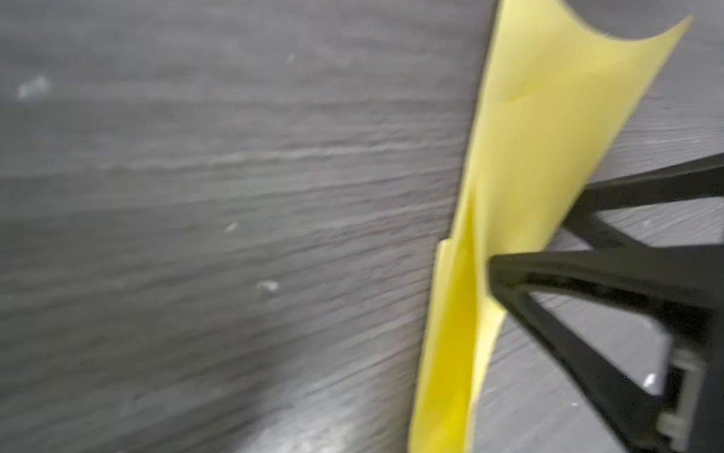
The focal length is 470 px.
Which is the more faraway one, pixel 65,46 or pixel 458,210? pixel 458,210
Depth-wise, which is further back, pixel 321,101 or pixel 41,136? pixel 321,101
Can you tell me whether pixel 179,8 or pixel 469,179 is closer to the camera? pixel 179,8
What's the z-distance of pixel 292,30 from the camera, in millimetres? 114
